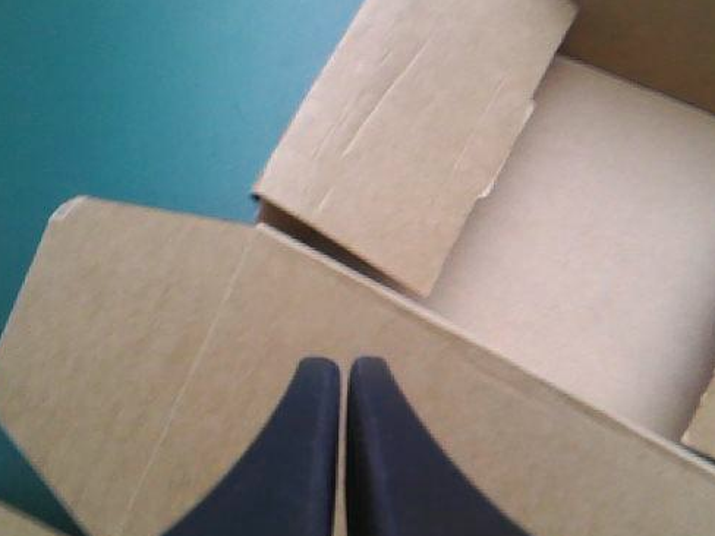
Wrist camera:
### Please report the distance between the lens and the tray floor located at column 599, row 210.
16.0 inches

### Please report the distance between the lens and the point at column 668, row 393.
15.1 inches

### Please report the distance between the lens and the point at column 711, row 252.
15.6 inches

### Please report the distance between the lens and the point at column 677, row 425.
14.9 inches

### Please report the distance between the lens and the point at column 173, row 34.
17.9 inches

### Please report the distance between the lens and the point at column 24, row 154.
17.5 inches

